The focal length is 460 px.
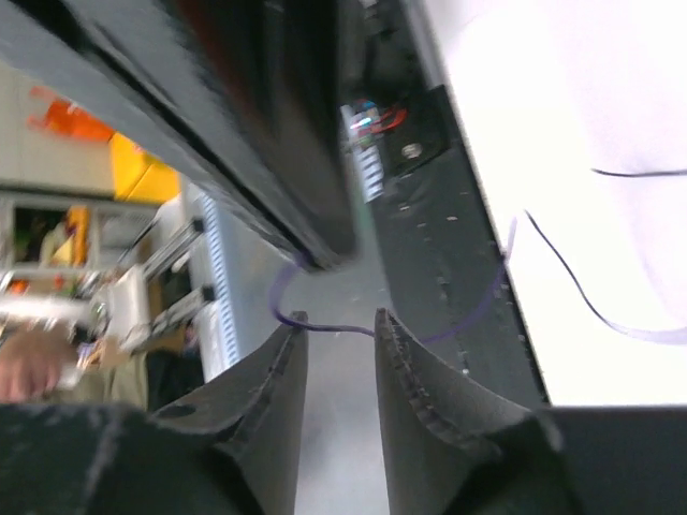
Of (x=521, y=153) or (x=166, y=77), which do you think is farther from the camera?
(x=521, y=153)

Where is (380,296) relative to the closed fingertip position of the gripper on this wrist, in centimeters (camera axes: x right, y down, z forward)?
(4.0, 2.3, 34.9)

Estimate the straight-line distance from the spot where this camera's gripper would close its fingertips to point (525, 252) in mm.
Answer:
274

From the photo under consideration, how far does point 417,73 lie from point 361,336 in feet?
0.937

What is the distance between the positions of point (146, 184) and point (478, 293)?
2305 mm

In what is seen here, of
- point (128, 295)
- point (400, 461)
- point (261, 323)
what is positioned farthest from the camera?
point (128, 295)

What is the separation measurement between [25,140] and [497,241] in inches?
100.48

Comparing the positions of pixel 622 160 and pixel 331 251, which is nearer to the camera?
pixel 331 251

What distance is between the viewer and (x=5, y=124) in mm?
2190

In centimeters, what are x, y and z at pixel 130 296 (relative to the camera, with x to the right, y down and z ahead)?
(-44.1, 8.1, 95.7)

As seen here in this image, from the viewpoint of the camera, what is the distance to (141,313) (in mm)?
953

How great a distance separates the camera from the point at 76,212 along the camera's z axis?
2430 millimetres

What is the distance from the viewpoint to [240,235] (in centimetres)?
72.4

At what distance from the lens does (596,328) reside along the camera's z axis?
337 mm

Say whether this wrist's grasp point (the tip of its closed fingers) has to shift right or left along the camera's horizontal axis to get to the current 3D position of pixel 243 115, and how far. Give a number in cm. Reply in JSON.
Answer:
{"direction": "left", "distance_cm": 1.9}

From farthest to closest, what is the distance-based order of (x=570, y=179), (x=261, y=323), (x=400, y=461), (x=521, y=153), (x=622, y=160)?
(x=261, y=323)
(x=521, y=153)
(x=570, y=179)
(x=622, y=160)
(x=400, y=461)

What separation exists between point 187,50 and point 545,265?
34.4 centimetres

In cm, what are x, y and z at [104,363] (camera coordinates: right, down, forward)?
(-55.2, 24.4, 106.4)

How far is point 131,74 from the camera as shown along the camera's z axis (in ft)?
0.282

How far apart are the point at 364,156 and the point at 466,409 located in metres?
0.469

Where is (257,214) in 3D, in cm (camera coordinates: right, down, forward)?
(-1.9, -1.0, 10.5)

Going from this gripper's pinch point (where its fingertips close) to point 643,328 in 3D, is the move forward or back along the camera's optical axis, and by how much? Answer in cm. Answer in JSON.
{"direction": "forward", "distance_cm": 16.5}

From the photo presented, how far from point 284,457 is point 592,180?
33.5cm

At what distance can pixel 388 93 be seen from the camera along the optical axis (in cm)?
47.2

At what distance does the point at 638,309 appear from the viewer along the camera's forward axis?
0.318 m

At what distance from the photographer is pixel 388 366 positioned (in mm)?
103

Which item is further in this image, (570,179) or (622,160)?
(570,179)
